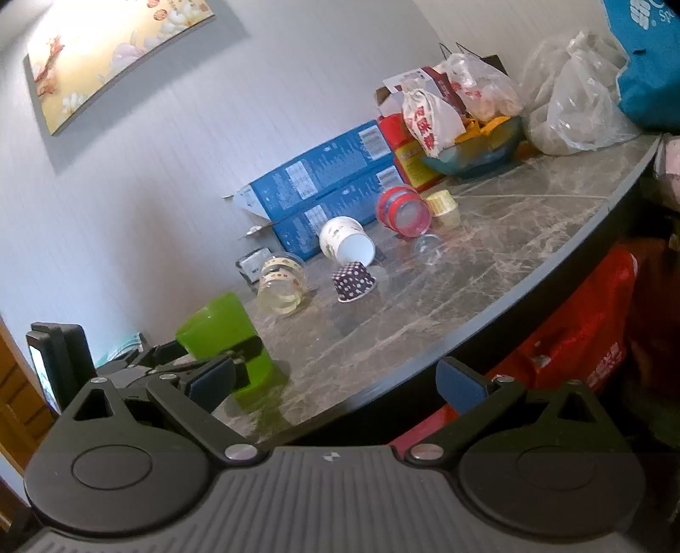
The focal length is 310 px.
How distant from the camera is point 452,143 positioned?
0.554m

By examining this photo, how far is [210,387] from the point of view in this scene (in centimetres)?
10.5

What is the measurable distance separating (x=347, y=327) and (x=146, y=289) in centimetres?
85.0

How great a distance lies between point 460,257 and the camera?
305 millimetres

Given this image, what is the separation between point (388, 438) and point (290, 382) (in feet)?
0.342

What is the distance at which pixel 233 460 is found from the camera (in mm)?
53

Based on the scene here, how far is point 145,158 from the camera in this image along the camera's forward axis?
31.67 inches

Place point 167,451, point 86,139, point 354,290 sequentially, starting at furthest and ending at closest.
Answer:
point 86,139 → point 354,290 → point 167,451

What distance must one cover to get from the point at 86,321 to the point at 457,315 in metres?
1.164

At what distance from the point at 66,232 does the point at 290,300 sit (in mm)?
951

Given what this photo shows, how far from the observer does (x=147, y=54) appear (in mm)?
692

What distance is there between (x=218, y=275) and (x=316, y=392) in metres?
0.781

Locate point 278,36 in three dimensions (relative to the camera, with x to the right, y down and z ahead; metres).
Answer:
(-0.186, -0.800, 0.793)

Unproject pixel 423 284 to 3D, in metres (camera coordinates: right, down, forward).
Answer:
(0.085, 0.002, 0.299)

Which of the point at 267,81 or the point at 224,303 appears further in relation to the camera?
the point at 267,81

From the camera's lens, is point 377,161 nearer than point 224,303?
No

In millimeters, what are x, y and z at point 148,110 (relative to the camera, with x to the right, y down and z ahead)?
(-593, -546, 769)

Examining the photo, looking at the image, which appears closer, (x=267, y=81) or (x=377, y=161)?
(x=377, y=161)

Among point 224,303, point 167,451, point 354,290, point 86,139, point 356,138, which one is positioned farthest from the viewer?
point 86,139

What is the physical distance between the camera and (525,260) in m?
0.232

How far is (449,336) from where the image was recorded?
0.209 metres

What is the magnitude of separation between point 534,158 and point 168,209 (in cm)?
95.9

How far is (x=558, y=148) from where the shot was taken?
391 millimetres
